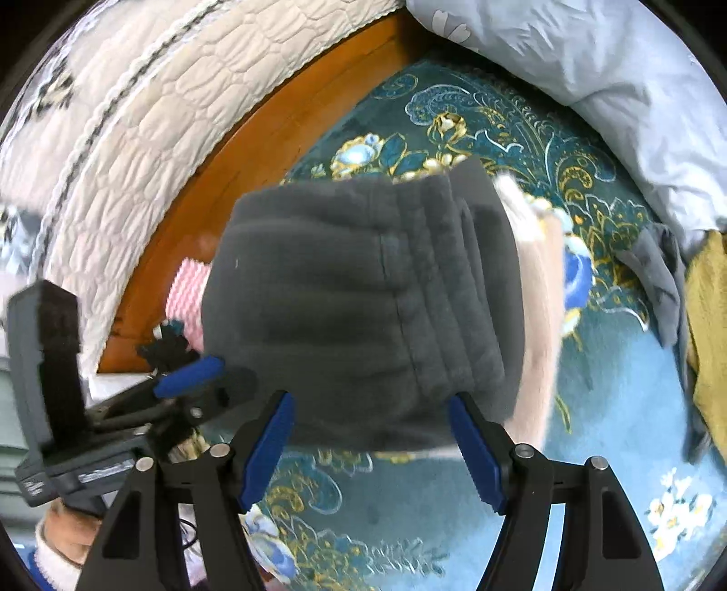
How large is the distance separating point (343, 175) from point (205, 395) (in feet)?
1.116

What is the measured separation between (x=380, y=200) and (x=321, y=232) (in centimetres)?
3.7

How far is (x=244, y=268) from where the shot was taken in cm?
16.6

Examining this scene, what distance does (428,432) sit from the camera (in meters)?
0.154

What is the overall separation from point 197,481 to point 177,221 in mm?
394

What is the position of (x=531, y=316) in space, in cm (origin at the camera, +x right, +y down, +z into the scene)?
(10.5, -0.1, 15.7)

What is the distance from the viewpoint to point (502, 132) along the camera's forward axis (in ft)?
0.942

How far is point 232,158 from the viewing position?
1.052 ft

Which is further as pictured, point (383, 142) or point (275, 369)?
point (383, 142)

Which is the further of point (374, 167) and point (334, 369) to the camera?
point (374, 167)

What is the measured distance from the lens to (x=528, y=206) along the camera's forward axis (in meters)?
0.167

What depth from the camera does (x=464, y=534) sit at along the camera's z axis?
0.766 ft

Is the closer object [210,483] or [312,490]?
[210,483]

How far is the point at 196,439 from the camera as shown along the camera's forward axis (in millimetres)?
365

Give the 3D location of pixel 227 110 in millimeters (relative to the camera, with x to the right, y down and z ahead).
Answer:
(-176, -262, 247)

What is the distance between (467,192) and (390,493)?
304 millimetres

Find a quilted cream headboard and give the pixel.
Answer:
(136, 137)

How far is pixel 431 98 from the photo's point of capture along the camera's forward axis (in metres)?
0.326
